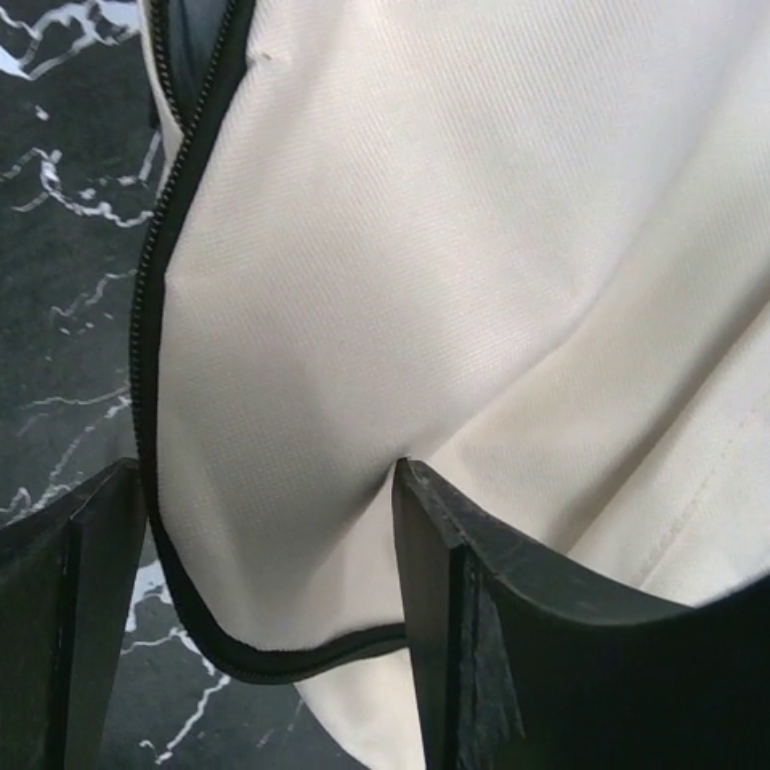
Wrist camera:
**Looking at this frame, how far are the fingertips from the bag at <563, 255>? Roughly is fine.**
approx 3in

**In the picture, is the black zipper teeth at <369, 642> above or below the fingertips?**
below

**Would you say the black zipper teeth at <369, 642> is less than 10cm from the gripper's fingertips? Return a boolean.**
true

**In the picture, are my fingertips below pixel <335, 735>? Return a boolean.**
false

